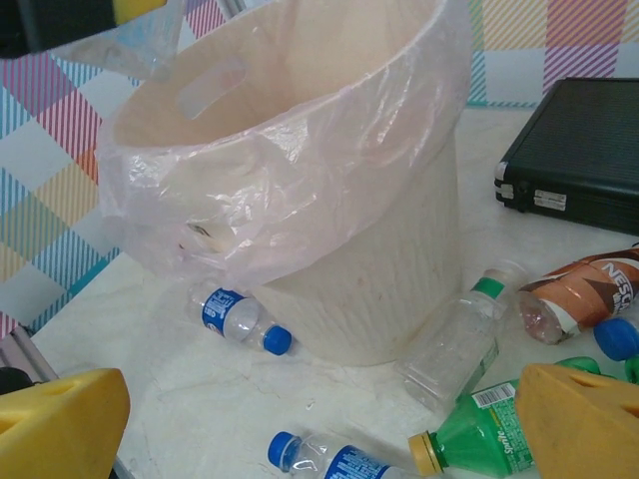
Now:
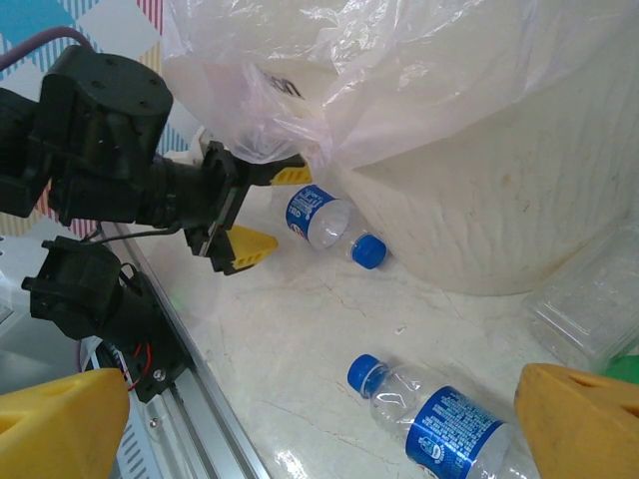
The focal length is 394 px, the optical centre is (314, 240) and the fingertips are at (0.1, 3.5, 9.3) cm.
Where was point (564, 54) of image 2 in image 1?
[367, 214]
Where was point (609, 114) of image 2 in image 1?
[413, 236]
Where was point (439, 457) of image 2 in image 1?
out of view
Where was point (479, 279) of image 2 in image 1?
[365, 353]
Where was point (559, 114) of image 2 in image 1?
[381, 240]
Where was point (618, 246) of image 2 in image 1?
[455, 314]
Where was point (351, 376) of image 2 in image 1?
[271, 454]
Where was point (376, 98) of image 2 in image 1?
[259, 250]
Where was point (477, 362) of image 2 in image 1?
[372, 422]
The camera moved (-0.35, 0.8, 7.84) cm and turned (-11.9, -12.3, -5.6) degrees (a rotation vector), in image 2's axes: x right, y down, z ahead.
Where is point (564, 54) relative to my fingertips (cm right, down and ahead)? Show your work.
Same point in image 1: (367, 214)
Lens distortion: small
Corrected for the turn = (367, 214) rotated by (11.9, 12.3, 5.6) degrees = (468, 136)
Shift in x = 468 − 564 = -96 px
Pixels from centre = 468 − 314 = 154 px
Depth = (focal length × move right − pixels from centre × move ahead) / shift = (394 × (-0.35) − 154 × 7.84) / (-96) = (-137.9 − 1207.36) / (-96) = -1345.26 / (-96) = 14.0 cm
Right of the camera ≈ 9.0 cm
Down from the camera ≈ -6.8 cm
Offset = (right, down, depth) − fingertips = (9.0, -6.8, 14.0) − (0.1, 3.5, 9.3) = (8.9, -10.3, 4.7) cm
Between the fingers? no
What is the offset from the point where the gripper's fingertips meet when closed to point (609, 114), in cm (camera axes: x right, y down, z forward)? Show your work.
Same point in image 1: (413, 236)
Lens distortion: small
Corrected for the turn = (413, 236) rotated by (11.9, 12.3, 5.6) degrees = (517, 164)
Shift in x = 517 − 609 = -92 px
Pixels from centre = 517 − 314 = 203 px
Depth = (focal length × move right − pixels from centre × move ahead) / shift = (394 × (-0.35) − 203 × 7.84) / (-92) = (-137.9 − 1591.52) / (-92) = -1729.42 / (-92) = 18.8 cm
Right of the camera ≈ 14.3 cm
Down from the camera ≈ -6.1 cm
Offset = (right, down, depth) − fingertips = (14.3, -6.1, 18.8) − (0.1, 3.5, 9.3) = (14.2, -9.6, 9.5) cm
Between the fingers? no
